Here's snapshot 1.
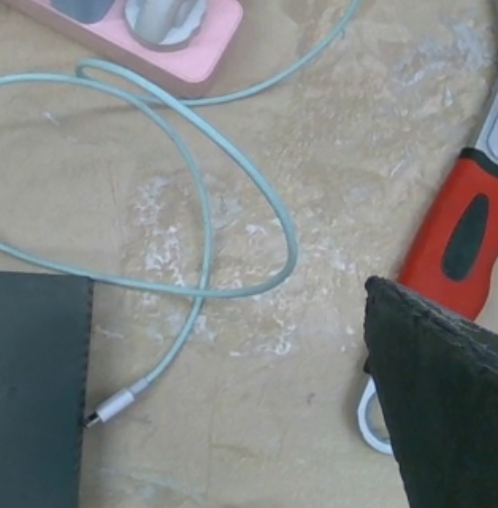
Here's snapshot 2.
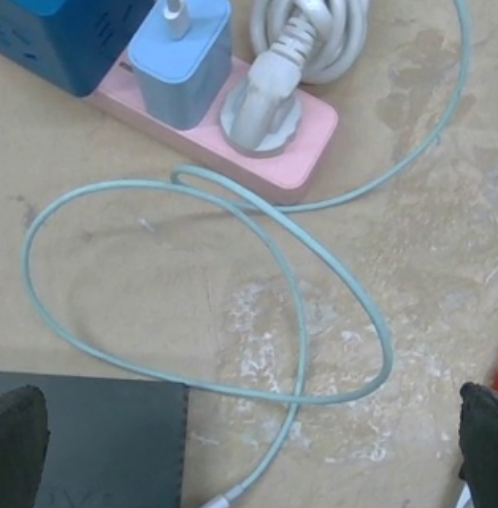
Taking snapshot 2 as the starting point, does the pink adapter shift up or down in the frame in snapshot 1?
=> up
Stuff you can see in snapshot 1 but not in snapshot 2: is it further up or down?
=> down
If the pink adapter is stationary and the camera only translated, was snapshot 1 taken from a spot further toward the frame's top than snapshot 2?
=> no
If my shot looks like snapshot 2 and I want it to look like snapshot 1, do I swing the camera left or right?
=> right
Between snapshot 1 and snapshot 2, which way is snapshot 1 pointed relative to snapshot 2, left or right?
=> right
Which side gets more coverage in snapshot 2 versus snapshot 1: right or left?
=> left
